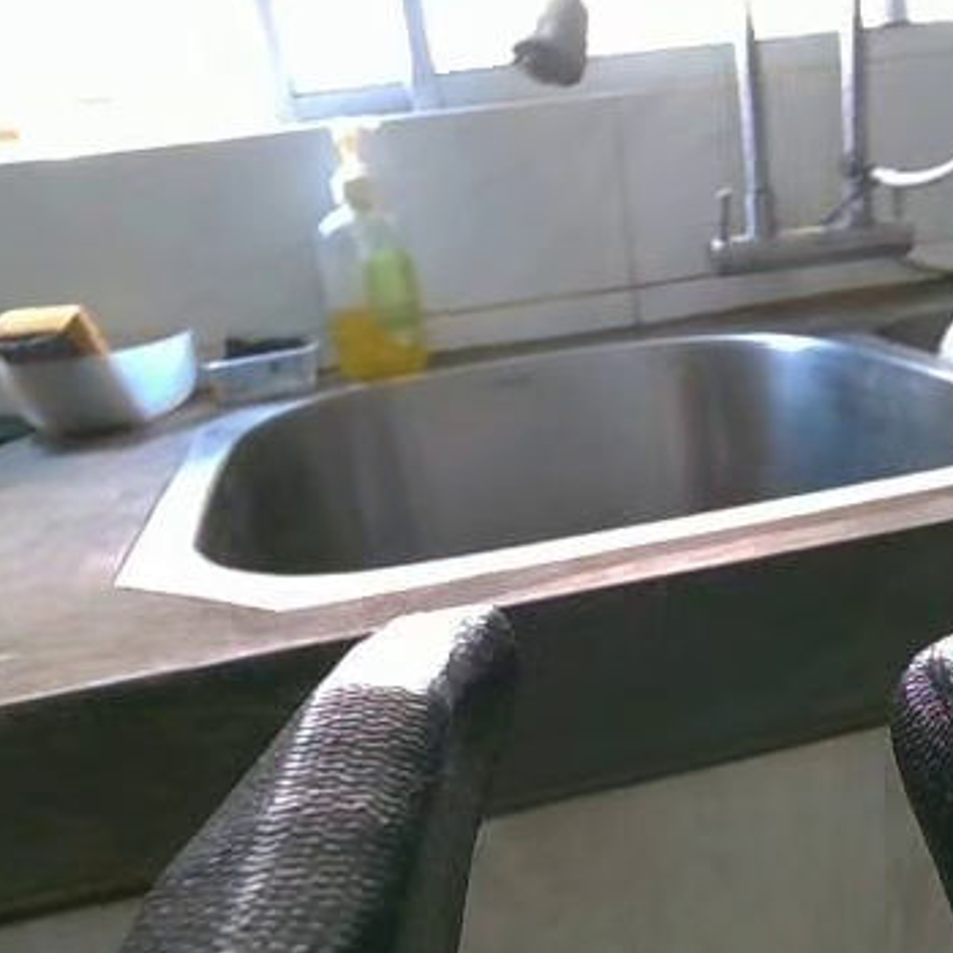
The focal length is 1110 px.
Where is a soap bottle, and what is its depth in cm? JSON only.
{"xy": [379, 336], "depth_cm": 83.3}
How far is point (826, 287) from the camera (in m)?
0.988
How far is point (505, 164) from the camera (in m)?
0.882
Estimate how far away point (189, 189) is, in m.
0.833
